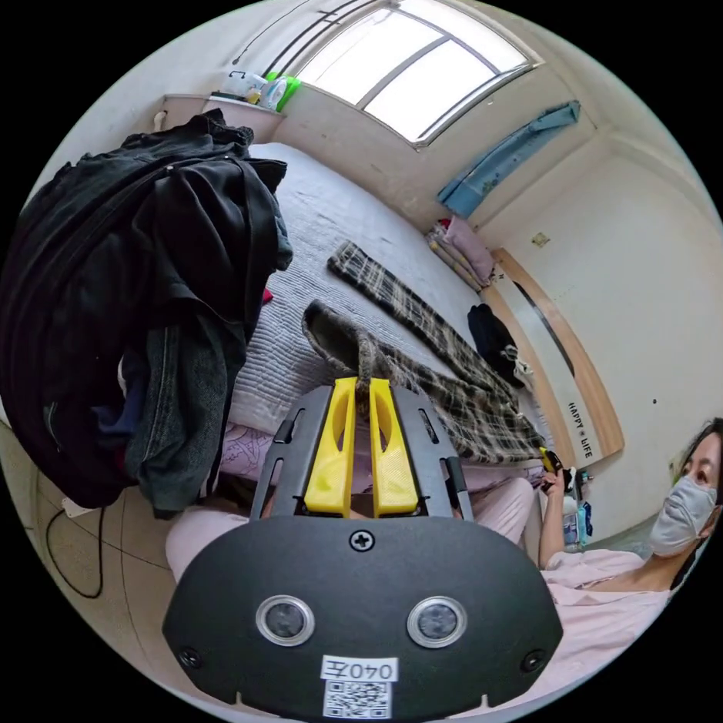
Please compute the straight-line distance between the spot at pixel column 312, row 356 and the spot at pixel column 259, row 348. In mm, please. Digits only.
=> 87
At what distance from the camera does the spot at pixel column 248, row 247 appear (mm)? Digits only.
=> 192
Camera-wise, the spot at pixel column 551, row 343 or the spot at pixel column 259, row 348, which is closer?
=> spot at pixel column 259, row 348
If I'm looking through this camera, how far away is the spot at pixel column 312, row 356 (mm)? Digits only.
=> 358
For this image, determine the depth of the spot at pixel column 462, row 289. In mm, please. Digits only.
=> 1518
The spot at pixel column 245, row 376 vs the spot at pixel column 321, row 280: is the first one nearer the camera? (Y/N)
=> Y.
